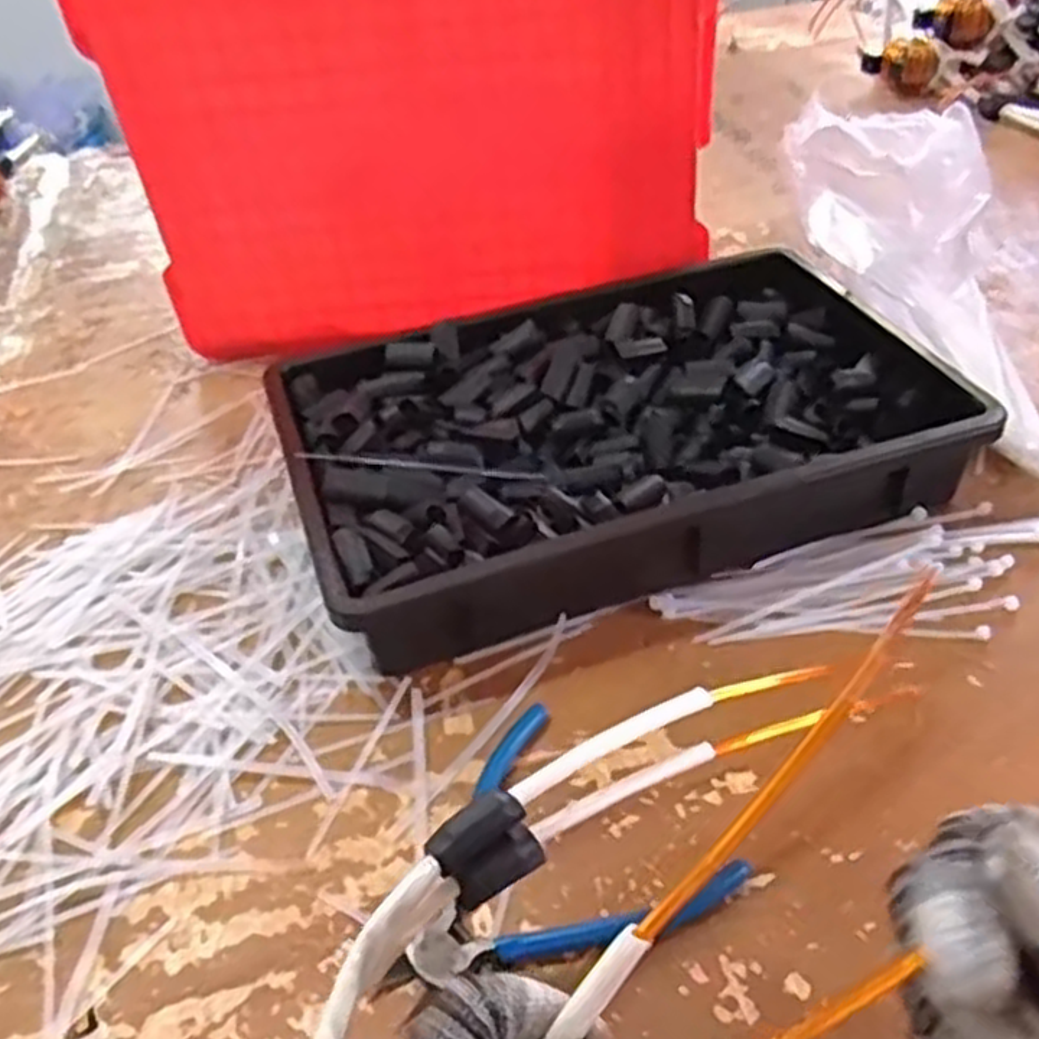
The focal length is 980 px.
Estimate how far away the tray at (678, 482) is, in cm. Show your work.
Endpoints: (320, 597), (1003, 410)
Real span ≈ 42.3 cm
Span in pixels = sqrt((1003 - 320)^2 + (597 - 410)^2) = 708 px
Depth = focal length * real span / span in pixels = 980 * 42.3 / 708 = 58.6 cm
